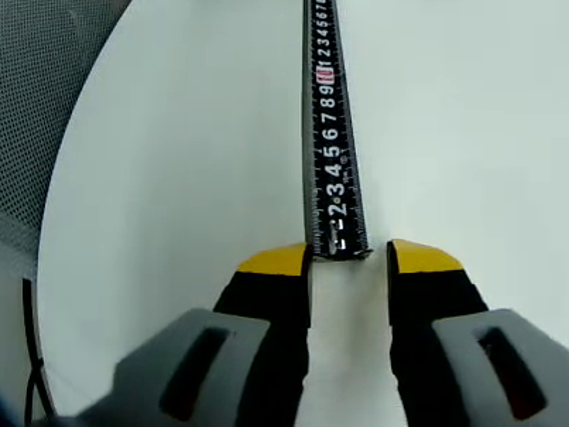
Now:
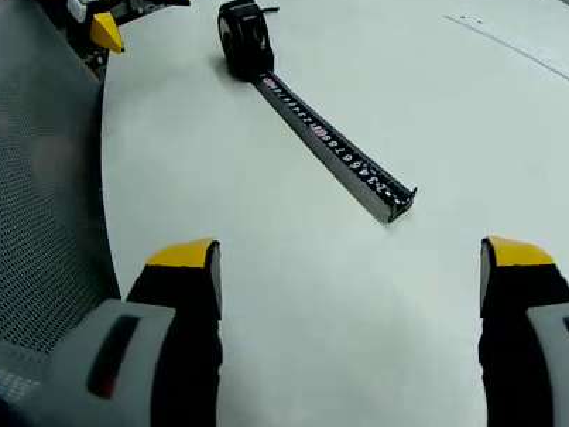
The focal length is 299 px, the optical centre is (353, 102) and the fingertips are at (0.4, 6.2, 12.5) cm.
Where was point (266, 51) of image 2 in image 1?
out of view
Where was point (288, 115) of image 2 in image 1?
[307, 35]
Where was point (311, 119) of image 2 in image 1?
[329, 54]
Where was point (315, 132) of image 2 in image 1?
[318, 74]
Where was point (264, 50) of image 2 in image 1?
out of view
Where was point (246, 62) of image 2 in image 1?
out of view
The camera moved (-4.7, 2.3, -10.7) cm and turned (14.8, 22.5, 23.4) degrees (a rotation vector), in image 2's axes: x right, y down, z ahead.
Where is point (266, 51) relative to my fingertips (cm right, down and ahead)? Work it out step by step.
Same point in image 1: out of view, so can't triangulate
Depth ~ 33.3 cm
Right of the camera ~ -10.1 cm
Down from the camera ~ -5.9 cm
From the fingertips = (right, down, depth) - fingertips = (-10.1, -5.9, 33.3) - (0.4, 6.2, 12.5) = (-10.5, -12.1, 20.8) cm
Is that point where the fingertips would close? no
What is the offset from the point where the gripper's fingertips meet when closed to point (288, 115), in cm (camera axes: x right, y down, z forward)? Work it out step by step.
Same point in image 1: (307, 35)
Lens distortion: small
Corrected for the turn = (307, 35) rotated by (-14.8, -22.5, -23.4) degrees = (165, 161)
Parallax in x = 165 - 288 = -123 px
Pixels from centre = 165 - 353 = -188 px
Depth = (focal length * move right - pixels from centre * move ahead) / parallax = (299 * (-4.7) - (-188) * (-10.7)) / (-123) = (-1405.3 - 2011.6) / (-123) = -3416.9 / (-123) = 27.8 cm
Right of the camera = (x - centre x) * depth / focal length = (288 - 353) * 27.8 / 299 = -6.0 cm
Down from the camera = (y - centre y) * depth / focal length = (115 - 102) * 27.8 / 299 = 1.2 cm
From the fingertips = (right, down, depth) - fingertips = (-6.0, 1.2, 27.8) - (0.4, 6.2, 12.5) = (-6.4, -5.0, 15.3) cm
Is that point where the fingertips would close? no
